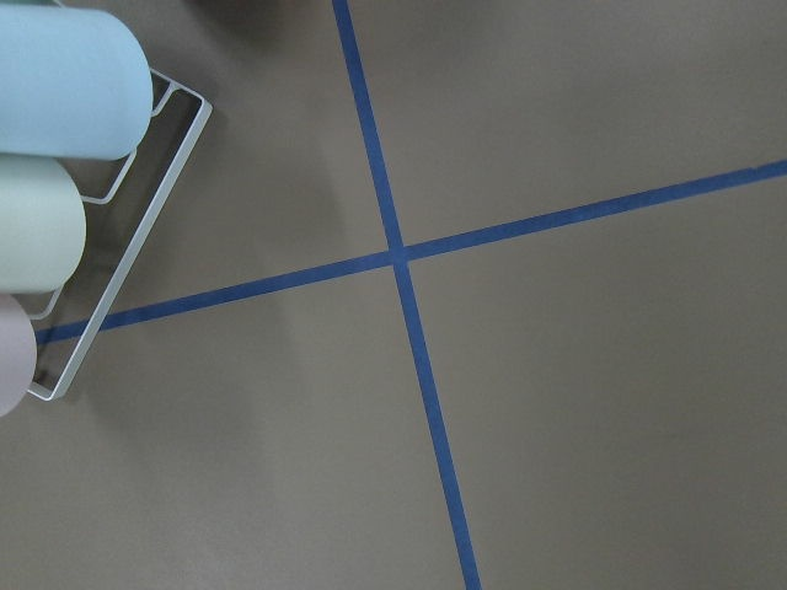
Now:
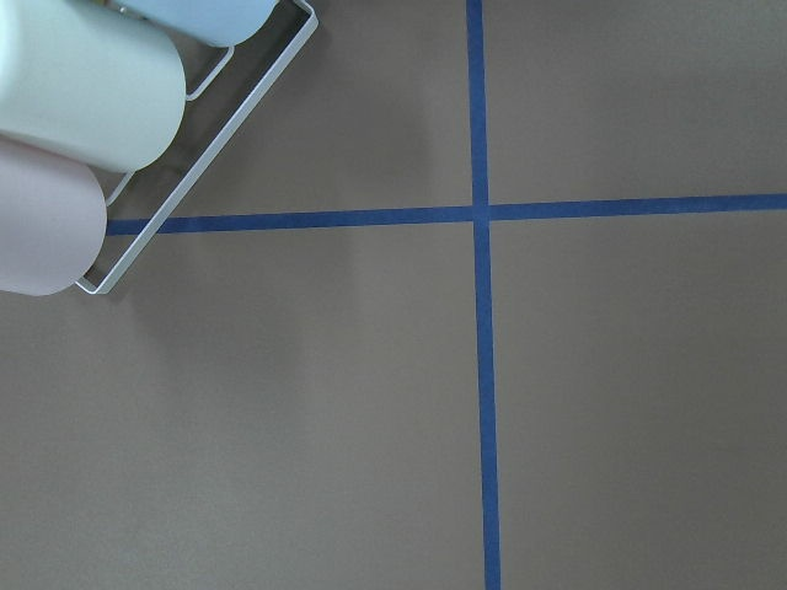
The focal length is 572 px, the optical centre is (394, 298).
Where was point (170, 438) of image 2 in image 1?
[147, 521]
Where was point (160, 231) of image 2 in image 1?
[102, 328]
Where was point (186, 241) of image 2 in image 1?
[128, 333]
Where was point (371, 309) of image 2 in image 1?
[313, 364]
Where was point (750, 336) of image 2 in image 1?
[672, 323]
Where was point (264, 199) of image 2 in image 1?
[194, 280]
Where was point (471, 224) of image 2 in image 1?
[391, 267]
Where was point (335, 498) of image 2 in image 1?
[312, 549]
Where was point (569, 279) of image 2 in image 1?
[492, 302]
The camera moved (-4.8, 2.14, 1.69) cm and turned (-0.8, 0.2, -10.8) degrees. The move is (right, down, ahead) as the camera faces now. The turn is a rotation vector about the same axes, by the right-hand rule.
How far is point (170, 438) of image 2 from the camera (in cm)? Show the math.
Match in image 1: (147, 521)
Lens distortion: small
With the camera's turn undone = (147, 521) rotated by (0.8, -0.2, 10.8) degrees = (109, 462)
Disparity in x = 109 - 170 = -61 px
Pixels from centre = 109 - 394 = -285 px
Depth = (focal length · move right - pixels from centre · move ahead) / disparity = (572 · (-4.8) - (-285) · 1.69) / (-61) = (-2745.6 - (-481.65)) / (-61) = -2263.95 / (-61) = 37.1 cm
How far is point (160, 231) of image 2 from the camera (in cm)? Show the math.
Match in image 1: (102, 328)
Lens distortion: small
With the camera's turn undone = (102, 328) rotated by (0.8, -0.2, 10.8) degrees = (100, 265)
Disparity in x = 100 - 160 = -60 px
Pixels from centre = 100 - 394 = -294 px
Depth = (focal length · move right - pixels from centre · move ahead) / disparity = (572 · (-4.8) - (-294) · 1.69) / (-60) = (-2745.6 - (-496.86)) / (-60) = -2248.74 / (-60) = 37.5 cm
